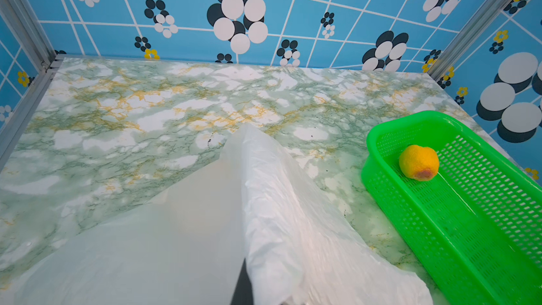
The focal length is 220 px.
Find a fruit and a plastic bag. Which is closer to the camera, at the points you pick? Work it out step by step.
Fruit: at (419, 161), depth ≈ 42.0 cm
Plastic bag: at (270, 213), depth ≈ 10.0 cm
Depths: 10.0 < 42.0
Closer to the camera: plastic bag
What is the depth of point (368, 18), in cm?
61.9
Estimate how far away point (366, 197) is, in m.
0.419
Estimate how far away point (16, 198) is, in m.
0.315
